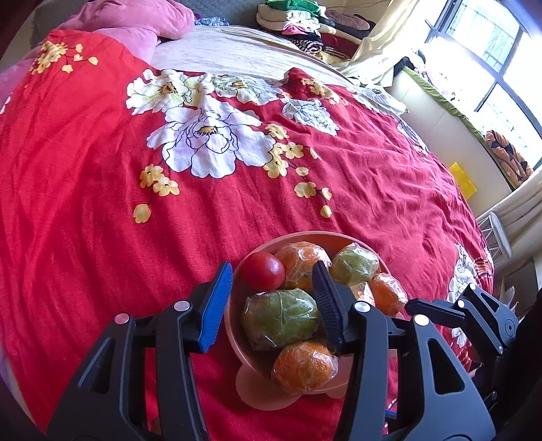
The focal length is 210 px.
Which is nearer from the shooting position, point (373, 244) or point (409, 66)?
point (373, 244)

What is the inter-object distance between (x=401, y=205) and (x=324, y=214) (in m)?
0.134

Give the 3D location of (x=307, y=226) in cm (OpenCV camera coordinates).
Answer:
(3.5, 0.9, 20.0)

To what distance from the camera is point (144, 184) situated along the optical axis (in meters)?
0.165

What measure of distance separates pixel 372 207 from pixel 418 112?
1773 mm

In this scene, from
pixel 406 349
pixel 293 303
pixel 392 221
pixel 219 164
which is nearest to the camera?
pixel 406 349

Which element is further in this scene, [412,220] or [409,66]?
[409,66]

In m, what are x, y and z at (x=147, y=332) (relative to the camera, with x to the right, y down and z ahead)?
(-0.050, 0.046, 0.064)

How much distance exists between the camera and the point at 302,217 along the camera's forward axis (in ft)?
0.669

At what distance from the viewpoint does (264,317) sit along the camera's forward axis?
121 mm

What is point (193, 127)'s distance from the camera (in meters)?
0.226

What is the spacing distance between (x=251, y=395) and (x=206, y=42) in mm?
978

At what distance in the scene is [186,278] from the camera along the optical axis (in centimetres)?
13.6

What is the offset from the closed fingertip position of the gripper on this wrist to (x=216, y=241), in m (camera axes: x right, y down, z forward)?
(-0.043, -0.016, 0.031)

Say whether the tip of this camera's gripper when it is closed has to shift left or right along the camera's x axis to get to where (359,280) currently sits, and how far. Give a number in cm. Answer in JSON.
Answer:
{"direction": "right", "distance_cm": 7.0}

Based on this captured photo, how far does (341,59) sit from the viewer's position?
1.258 meters

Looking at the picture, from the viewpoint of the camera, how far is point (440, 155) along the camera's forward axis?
3.983 feet

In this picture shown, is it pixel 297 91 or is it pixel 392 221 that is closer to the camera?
pixel 392 221

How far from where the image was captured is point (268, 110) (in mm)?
292

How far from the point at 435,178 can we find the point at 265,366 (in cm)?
47.4

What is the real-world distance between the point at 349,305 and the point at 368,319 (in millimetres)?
13

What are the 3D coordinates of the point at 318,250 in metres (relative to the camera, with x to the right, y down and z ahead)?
(0.037, 0.025, 0.156)

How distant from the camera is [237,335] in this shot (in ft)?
0.398

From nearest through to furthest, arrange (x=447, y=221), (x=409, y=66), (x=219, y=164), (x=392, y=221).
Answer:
1. (x=219, y=164)
2. (x=392, y=221)
3. (x=447, y=221)
4. (x=409, y=66)

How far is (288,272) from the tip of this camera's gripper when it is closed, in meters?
0.022

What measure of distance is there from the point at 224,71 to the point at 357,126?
13.03 inches

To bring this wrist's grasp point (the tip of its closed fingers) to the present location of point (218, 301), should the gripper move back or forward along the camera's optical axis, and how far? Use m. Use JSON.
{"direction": "back", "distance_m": 0.040}
